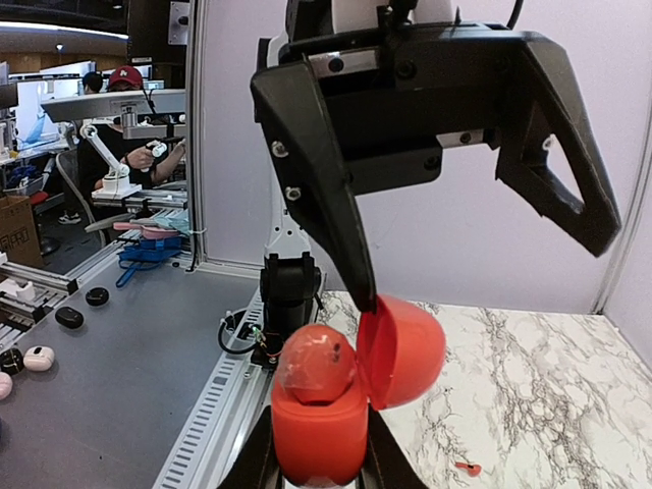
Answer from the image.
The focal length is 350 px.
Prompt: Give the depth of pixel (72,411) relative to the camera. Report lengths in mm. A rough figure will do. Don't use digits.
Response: three hundred fifty-seven millimetres

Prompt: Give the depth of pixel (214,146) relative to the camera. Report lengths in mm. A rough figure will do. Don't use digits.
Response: six hundred ninety-seven millimetres

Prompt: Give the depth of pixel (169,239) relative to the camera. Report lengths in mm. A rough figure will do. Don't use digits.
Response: eight hundred five millimetres

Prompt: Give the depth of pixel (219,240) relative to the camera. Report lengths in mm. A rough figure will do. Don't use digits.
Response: seven hundred eighty-two millimetres

